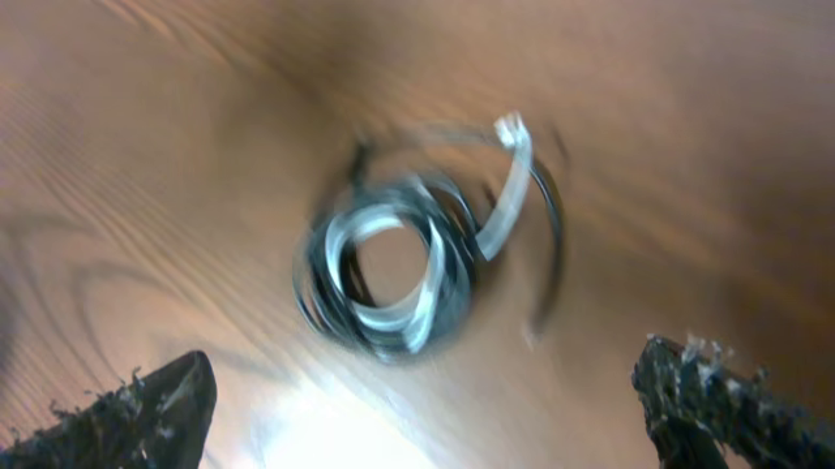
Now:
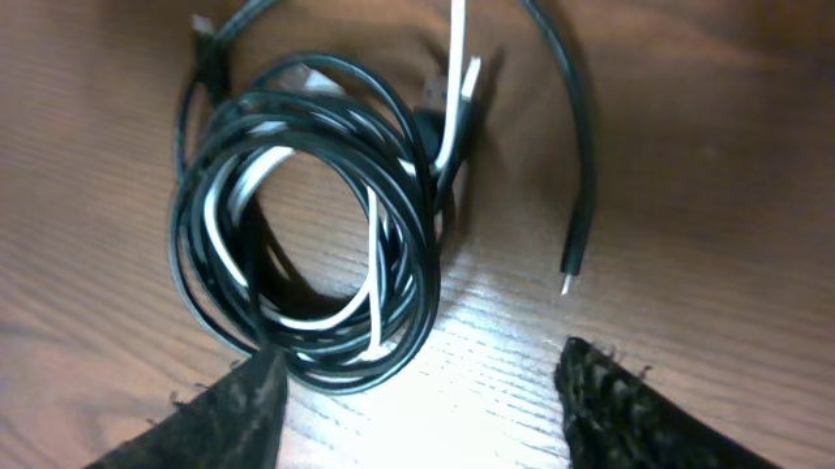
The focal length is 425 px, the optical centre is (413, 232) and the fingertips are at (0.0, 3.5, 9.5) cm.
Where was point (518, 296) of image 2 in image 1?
[499, 344]
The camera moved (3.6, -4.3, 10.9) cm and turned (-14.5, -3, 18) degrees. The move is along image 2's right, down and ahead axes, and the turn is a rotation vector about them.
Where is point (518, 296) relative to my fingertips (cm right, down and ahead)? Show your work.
In image 1: (499, 344)
Lens distortion: small
With the camera's turn undone = (499, 344) rotated by (14.5, 3, -18) degrees = (533, 202)
Disparity in y = 202 - 296 = -94 px
Pixels from centre = 202 - 232 = -30 px
Depth = (focal length * move down - pixels from centre * move ahead) / disparity = (425 * (-4.3) - (-30) * 10.9) / (-94) = (-1827.5 - (-327)) / (-94) = -1500.5 / (-94) = 16.0 cm
Right of the camera = (x - centre x) * depth / focal length = (518 - 413) * 16.0 / 425 = 4.0 cm
Down from the camera = (y - centre y) * depth / focal length = (296 - 232) * 16.0 / 425 = 2.4 cm
Offset = (right, down, depth) - fingertips = (4.0, 2.4, 16.0) - (0.0, 3.5, 9.5) = (4.0, -1.1, 6.5) cm
Between the fingers? no
